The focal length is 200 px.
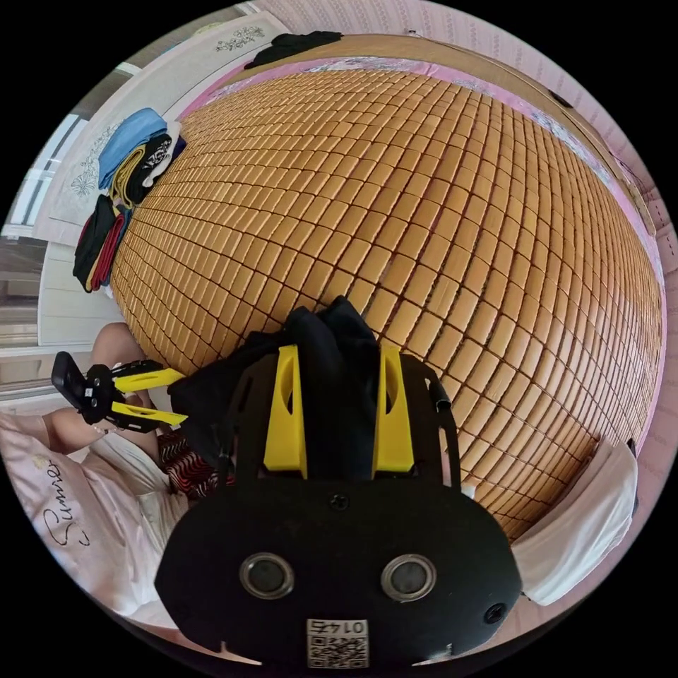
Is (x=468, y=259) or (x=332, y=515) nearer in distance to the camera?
(x=332, y=515)

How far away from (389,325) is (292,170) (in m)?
0.230

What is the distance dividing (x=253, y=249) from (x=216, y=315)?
0.298 ft

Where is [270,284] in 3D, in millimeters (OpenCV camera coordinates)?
(-73, -64, 196)

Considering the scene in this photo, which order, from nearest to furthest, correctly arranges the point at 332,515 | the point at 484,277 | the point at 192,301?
1. the point at 332,515
2. the point at 484,277
3. the point at 192,301

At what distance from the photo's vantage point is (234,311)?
20.8 cm

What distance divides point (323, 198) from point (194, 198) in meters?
0.259

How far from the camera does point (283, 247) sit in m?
0.192

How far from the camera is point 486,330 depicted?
149 millimetres

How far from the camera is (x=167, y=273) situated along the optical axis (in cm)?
24.0

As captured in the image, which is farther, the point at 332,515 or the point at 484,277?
the point at 484,277

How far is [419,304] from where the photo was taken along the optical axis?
162 mm

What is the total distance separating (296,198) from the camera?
190 mm

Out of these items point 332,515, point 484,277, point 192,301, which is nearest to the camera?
point 332,515

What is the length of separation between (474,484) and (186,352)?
15.61 inches

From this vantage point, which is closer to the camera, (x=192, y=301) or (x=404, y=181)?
(x=404, y=181)

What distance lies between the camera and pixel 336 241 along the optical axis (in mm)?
178

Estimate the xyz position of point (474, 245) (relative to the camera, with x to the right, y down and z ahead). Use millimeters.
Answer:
(129, -95, 149)

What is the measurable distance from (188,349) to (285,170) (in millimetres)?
274

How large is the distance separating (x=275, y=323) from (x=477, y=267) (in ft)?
0.666

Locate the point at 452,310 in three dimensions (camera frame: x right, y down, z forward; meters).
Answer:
(0.098, -0.030, 0.156)

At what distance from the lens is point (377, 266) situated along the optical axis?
0.170 m

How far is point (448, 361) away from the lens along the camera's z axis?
0.518 feet
